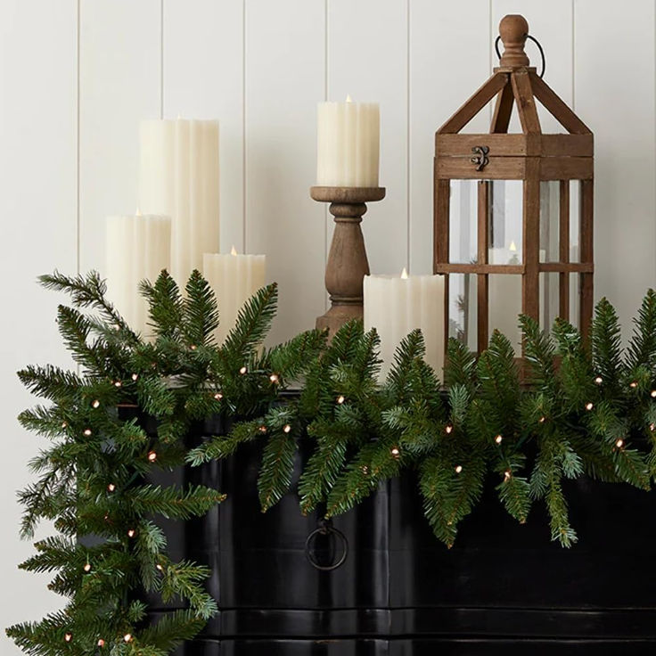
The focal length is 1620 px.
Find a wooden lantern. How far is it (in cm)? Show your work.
Position in the image: (533, 205)
Edge pixels: (509, 336), (517, 15)
Size in pixels = √((517 − 509)² + (336 − 15)²) = 321 px
Actual size ≈ 38.9 cm
Distance = focal length × actual size ÷ size in pixels = 1620 × 38.9 ÷ 321 = 196.3 cm
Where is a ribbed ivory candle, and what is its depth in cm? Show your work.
Position in the image: (182, 186)
Edge pixels: (175, 120), (184, 284)
Size in pixels = √((184 − 175)² + (284 − 120)²) = 164 px
Actual size ≈ 20.9 cm
Distance = focal length × actual size ÷ size in pixels = 1620 × 20.9 ÷ 164 = 206.5 cm
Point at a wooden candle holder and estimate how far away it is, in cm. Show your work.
Position in the image: (346, 251)
Edge pixels: (332, 335), (349, 187)
Size in pixels = √((349 − 332)² + (335 − 187)²) = 149 px
Actual size ≈ 18.7 cm
Distance = focal length × actual size ÷ size in pixels = 1620 × 18.7 ÷ 149 = 203.3 cm
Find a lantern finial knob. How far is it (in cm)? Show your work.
Position in the image: (513, 40)
Edge pixels: (512, 13), (514, 66)
Size in pixels = √((514 − 512)² + (66 − 13)²) = 53 px
Actual size ≈ 6.5 cm
Distance = focal length × actual size ÷ size in pixels = 1620 × 6.5 ÷ 53 = 198.7 cm
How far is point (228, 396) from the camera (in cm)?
178.9
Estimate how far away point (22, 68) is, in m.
2.16
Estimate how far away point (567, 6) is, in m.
2.13
